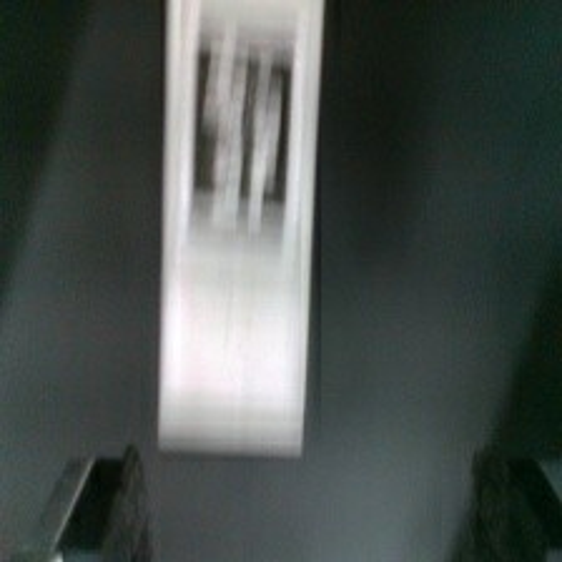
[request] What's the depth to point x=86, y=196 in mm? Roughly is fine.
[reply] 110 mm
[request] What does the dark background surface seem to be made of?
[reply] Hard to tell; smooth, dark material
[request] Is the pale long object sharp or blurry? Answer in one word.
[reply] Blurry
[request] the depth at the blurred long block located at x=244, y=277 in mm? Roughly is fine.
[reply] 115 mm
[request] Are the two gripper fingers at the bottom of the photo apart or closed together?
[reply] The gripper fingers are wide apart.
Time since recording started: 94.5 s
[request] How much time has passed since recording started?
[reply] 94.5 seconds have passed since recording started.
